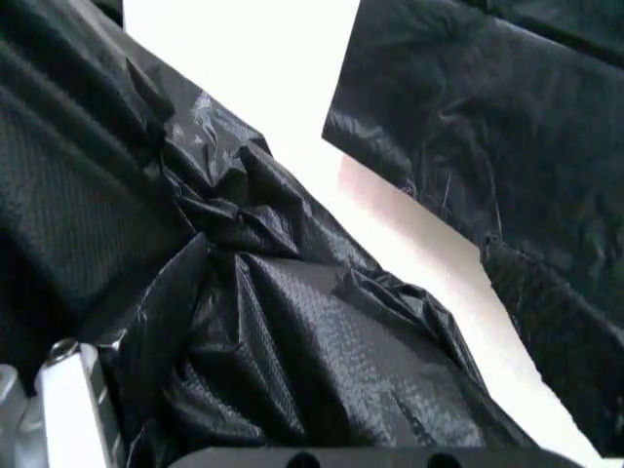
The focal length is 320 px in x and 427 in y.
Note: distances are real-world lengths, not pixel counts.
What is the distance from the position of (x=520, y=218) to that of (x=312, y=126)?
212 millimetres

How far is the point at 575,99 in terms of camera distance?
202mm

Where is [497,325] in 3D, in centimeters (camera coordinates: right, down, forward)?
(17.2, 6.1, 28.6)

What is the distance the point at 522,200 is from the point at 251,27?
1.029 ft

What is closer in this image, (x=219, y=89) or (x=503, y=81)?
(x=503, y=81)

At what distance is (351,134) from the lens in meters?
0.290

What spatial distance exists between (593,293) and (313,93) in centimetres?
27.2

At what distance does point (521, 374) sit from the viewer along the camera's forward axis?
281 mm

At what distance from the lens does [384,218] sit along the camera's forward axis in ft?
1.097

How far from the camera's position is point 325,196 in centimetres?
36.9

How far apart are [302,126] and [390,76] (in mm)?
124

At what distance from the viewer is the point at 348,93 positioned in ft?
0.936

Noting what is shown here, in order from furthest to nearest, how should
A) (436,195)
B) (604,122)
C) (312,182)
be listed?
1. (312,182)
2. (436,195)
3. (604,122)

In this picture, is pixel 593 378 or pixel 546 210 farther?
pixel 546 210

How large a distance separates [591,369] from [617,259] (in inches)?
7.28

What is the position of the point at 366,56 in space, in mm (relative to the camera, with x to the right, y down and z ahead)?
(50, -115, 272)

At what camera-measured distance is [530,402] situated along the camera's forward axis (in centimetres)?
28.0

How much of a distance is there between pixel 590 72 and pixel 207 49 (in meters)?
0.405

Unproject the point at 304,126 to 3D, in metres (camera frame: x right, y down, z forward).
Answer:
(-0.004, -0.093, 0.362)

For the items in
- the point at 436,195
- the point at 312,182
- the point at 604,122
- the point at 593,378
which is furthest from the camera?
the point at 312,182

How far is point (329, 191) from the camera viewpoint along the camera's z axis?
1.199ft

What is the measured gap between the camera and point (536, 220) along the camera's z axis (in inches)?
8.88

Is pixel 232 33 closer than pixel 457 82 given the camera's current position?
No
